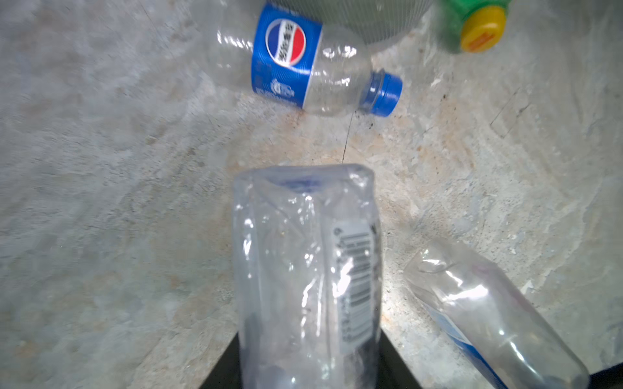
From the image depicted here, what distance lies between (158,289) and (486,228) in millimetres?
297

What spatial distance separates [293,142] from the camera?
0.652 ft

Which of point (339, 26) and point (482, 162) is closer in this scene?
point (339, 26)

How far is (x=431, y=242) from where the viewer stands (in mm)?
201

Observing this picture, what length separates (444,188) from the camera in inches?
8.15

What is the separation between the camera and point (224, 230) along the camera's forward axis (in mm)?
187

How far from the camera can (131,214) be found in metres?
0.18

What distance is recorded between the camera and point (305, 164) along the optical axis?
0.20 metres

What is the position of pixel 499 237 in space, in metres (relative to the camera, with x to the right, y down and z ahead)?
(0.184, 0.033, 0.207)

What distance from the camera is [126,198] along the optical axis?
0.18 metres

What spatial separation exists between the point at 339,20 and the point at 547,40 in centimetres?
23.8

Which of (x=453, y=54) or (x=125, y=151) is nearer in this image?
(x=125, y=151)

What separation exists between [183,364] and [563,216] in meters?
0.37

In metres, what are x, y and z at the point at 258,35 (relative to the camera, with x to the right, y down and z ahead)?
(-0.032, -0.102, 0.145)

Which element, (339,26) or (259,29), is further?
(339,26)

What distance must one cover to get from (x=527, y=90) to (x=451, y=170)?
0.12m

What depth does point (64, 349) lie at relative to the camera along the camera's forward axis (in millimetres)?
170

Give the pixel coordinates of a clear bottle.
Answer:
(303,269)
